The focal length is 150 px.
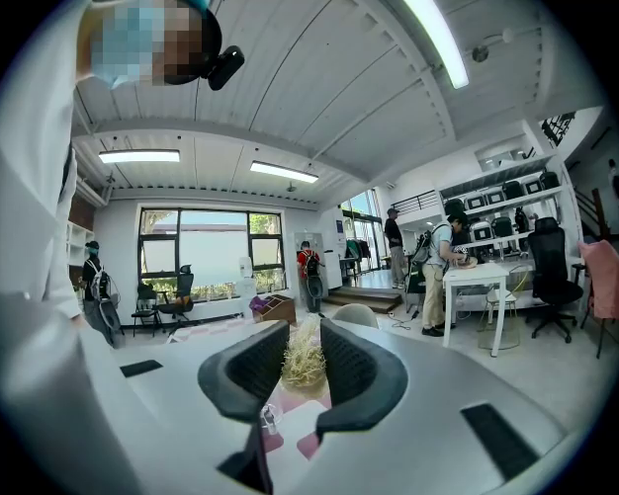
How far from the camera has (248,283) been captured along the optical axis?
9.607 ft

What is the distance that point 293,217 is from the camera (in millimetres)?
4153

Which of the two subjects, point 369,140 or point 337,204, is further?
point 337,204

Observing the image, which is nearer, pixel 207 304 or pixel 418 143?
pixel 418 143

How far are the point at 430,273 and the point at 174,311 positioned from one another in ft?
12.740

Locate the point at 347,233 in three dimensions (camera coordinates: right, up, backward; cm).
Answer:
(141.4, 51.4, -544.2)

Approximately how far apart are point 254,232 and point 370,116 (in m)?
3.458

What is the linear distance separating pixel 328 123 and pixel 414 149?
5.879ft

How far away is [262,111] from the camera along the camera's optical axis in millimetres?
1376

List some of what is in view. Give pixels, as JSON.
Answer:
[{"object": "straw-coloured scrubber", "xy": [306, 361]}]

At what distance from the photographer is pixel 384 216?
5.871m

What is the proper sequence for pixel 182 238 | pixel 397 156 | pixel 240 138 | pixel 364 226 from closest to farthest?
pixel 240 138, pixel 397 156, pixel 182 238, pixel 364 226

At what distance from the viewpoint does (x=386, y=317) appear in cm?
213.6

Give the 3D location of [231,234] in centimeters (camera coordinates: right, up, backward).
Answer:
(-193.0, 32.0, -344.9)

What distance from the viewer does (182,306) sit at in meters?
2.039

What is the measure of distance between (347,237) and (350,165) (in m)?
3.017

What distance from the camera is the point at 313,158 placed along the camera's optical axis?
85.84 inches

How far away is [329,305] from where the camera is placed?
10.982ft
